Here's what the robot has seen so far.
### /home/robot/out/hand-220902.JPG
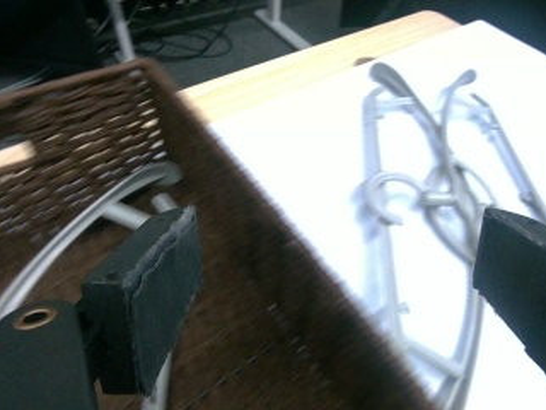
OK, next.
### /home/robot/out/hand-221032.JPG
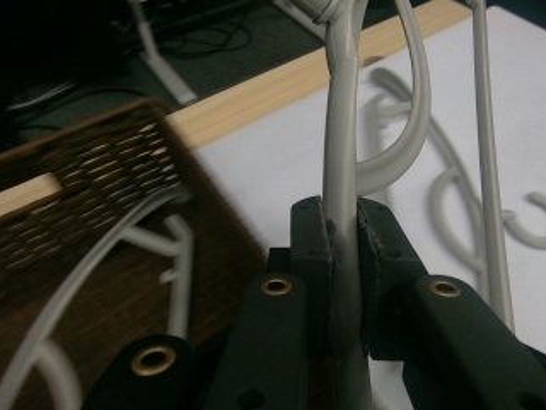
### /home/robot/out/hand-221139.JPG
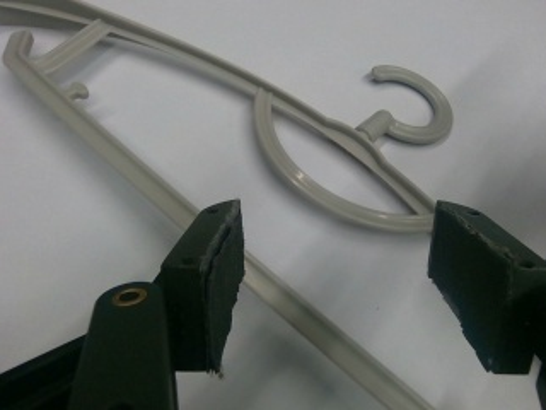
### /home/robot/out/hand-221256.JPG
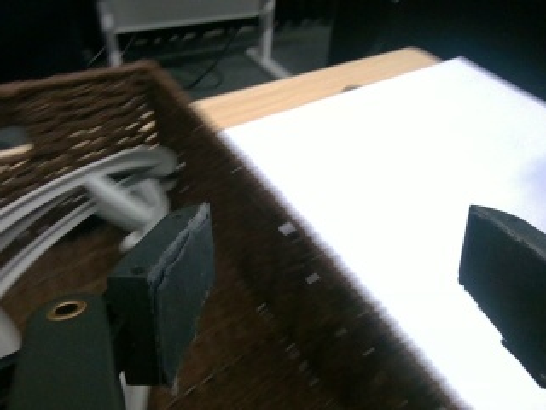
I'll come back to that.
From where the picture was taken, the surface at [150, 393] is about 23.9 centimetres away.
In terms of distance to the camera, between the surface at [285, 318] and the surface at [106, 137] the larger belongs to the surface at [106, 137].
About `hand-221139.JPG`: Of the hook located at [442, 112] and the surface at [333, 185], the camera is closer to the surface at [333, 185].
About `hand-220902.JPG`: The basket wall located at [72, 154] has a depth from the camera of 28.8 centimetres.
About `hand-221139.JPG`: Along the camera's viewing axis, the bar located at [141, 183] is 18.3 centimetres out.
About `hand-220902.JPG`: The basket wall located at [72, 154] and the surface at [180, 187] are 8.5 centimetres apart.
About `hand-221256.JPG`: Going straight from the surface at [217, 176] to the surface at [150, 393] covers 14.3 centimetres.
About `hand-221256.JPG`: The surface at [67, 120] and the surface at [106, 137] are 3.0 centimetres apart.
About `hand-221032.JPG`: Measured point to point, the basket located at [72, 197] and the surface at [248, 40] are 165.6 centimetres apart.
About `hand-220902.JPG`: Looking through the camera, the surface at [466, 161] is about 39.1 centimetres away.
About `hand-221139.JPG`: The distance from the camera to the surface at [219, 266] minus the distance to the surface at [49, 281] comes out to -8.0 centimetres.
